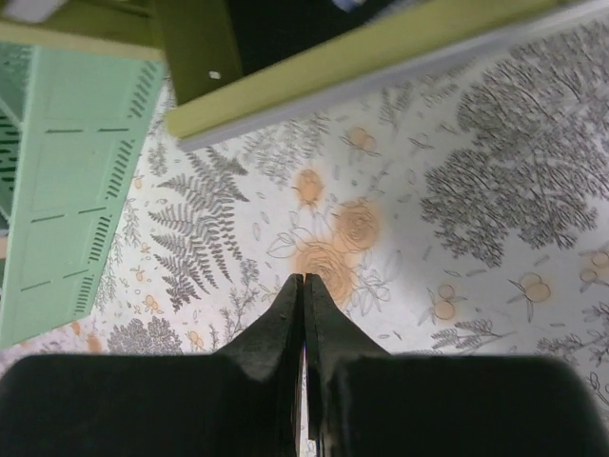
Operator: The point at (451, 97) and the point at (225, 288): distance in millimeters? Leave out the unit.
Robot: 209
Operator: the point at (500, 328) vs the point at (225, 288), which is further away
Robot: point at (225, 288)
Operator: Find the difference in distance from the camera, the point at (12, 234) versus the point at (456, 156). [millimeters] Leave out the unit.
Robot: 99
